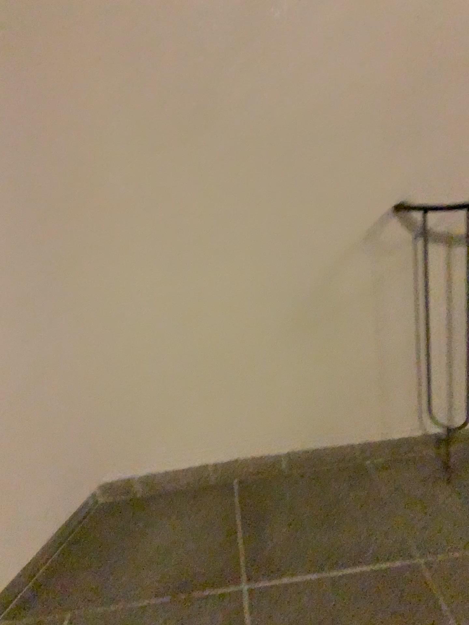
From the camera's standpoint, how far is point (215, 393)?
2.09 meters

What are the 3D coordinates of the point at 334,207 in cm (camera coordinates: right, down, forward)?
(37, -36, 189)

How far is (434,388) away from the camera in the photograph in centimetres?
212

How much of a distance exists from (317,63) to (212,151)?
1.49 feet

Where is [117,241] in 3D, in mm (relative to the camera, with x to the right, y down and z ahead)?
(-422, -232, 1889)

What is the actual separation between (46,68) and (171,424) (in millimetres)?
1380

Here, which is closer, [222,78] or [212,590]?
[212,590]

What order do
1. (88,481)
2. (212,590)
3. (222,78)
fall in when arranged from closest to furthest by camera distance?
(212,590), (222,78), (88,481)

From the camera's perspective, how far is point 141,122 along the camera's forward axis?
69.9 inches

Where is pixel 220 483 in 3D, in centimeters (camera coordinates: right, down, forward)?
(-5, 72, 210)

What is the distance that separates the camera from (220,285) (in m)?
1.96

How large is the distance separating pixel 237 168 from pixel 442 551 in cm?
142

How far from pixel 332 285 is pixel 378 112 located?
0.63 m

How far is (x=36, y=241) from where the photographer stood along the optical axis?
1812mm

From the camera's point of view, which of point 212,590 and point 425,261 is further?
point 425,261

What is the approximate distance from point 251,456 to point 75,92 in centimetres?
154

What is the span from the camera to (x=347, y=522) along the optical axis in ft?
5.88

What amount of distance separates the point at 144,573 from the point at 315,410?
0.88 meters

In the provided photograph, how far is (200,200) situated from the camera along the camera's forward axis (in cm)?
186

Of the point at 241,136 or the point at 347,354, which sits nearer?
the point at 241,136

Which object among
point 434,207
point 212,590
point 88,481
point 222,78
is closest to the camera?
point 212,590

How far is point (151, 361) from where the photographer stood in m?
2.03

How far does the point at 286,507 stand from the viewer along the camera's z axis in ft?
6.25
